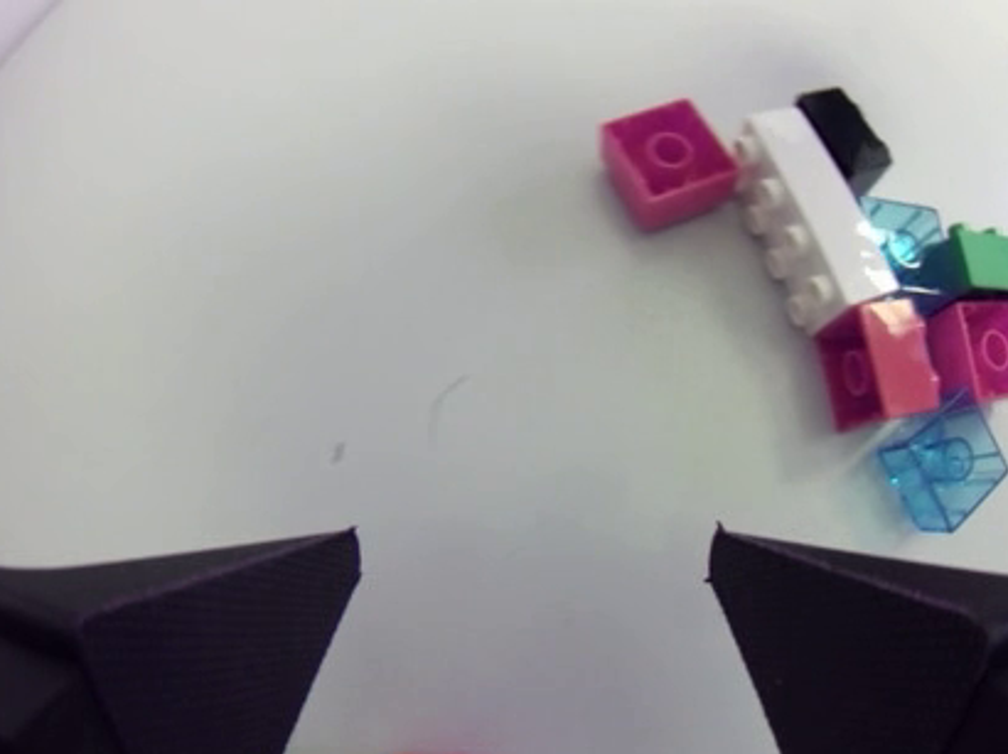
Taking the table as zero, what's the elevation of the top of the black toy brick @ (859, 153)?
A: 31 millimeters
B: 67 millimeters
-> A
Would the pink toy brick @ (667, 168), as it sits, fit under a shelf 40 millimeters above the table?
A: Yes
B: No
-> A
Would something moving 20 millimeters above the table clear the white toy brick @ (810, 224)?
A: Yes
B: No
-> B
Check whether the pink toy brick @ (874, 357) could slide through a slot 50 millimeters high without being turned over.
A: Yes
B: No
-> A
